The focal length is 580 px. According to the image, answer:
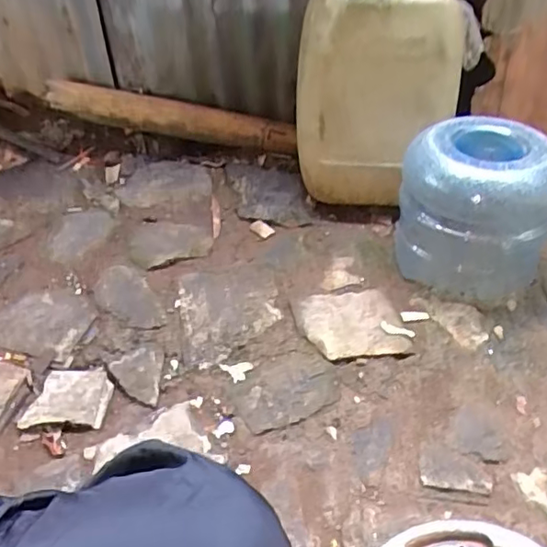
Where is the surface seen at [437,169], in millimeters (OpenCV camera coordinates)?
(251, -159, 885)

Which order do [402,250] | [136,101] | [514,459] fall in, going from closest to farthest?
[514,459] → [402,250] → [136,101]

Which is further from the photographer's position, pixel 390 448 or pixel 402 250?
pixel 402 250

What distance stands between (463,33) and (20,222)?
33.78 inches

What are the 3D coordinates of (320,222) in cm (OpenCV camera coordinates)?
(9.3, -10.0, 114.3)

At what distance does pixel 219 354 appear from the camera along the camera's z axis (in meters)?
0.920

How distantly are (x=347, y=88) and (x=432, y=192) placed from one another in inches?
10.37

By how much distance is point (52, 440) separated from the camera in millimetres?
834

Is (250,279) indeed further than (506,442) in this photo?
Yes

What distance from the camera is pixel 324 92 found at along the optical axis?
100.5 centimetres

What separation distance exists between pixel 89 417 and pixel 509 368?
2.115 feet

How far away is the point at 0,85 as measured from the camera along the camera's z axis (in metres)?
1.207

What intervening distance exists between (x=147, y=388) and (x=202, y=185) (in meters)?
0.467

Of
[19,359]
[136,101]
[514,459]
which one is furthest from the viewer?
[136,101]

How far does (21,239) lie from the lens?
103.5 centimetres

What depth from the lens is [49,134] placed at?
1.214 meters

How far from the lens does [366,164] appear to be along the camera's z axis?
3.529ft

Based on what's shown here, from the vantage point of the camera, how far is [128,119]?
3.824ft

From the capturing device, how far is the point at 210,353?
918 millimetres

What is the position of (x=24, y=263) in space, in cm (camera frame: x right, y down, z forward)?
(-43.8, -1.7, 102.9)

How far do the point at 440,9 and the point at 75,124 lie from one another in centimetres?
73.3

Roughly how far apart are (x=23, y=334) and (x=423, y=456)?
0.645 m

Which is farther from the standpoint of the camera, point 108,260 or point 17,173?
point 17,173
